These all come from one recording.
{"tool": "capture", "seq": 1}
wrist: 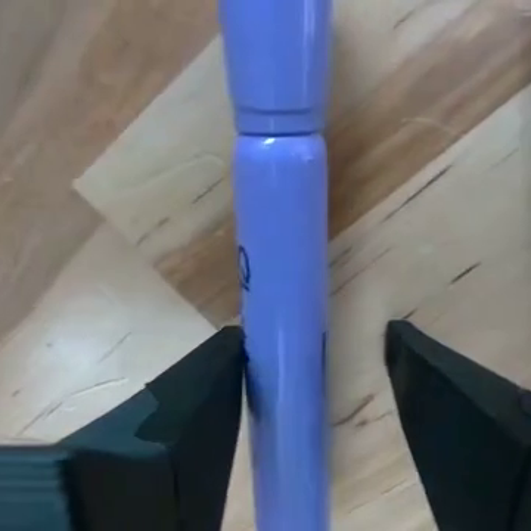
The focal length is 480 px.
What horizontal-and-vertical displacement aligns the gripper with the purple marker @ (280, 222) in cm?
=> left 1.0 / up 3.8
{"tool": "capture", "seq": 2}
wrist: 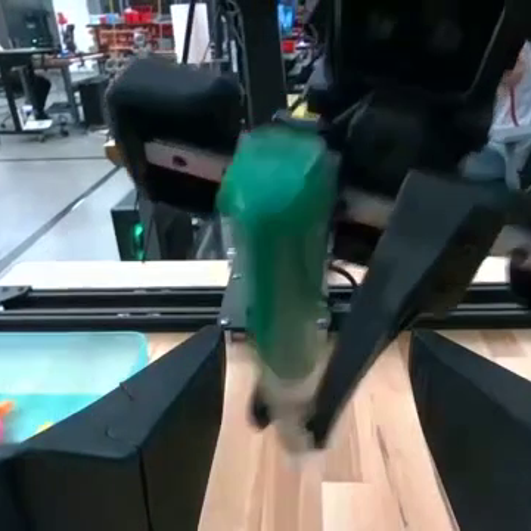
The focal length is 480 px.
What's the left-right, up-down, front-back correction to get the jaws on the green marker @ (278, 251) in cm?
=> left 1.1 / up 2.5 / back 0.1
